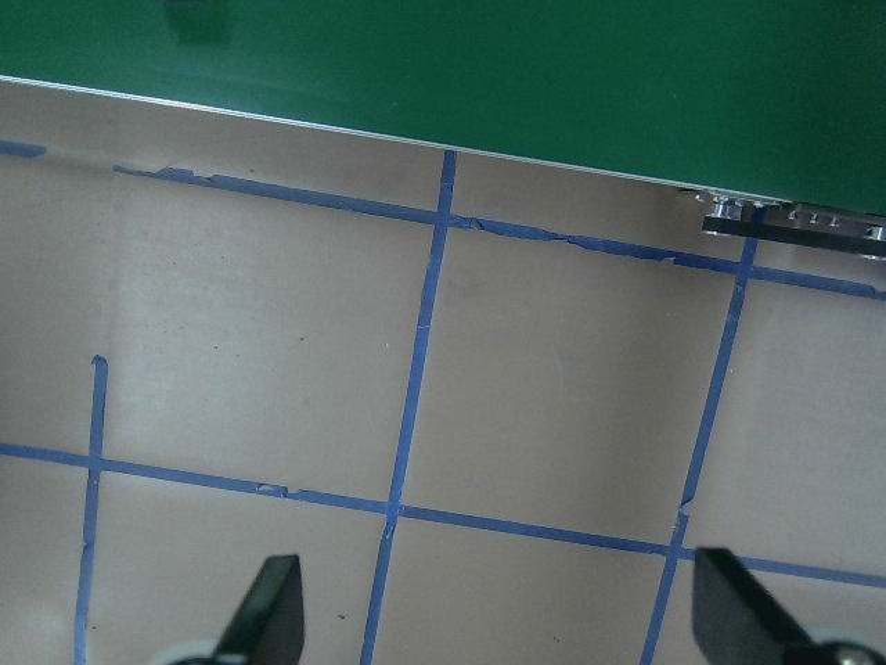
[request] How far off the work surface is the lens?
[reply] 50.0cm.
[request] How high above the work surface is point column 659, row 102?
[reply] 7.3cm.
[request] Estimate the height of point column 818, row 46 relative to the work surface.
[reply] 7.1cm.
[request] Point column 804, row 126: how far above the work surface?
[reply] 7.3cm.
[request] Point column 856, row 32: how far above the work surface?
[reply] 7.1cm.
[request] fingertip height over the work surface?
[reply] 35.3cm.
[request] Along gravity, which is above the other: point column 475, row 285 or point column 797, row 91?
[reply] Point column 797, row 91.
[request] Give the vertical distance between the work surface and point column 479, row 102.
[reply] 7.4cm.
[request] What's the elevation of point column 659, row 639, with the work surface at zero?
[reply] 0.0cm.
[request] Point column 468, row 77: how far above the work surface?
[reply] 7.3cm.
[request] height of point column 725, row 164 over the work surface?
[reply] 7.5cm.
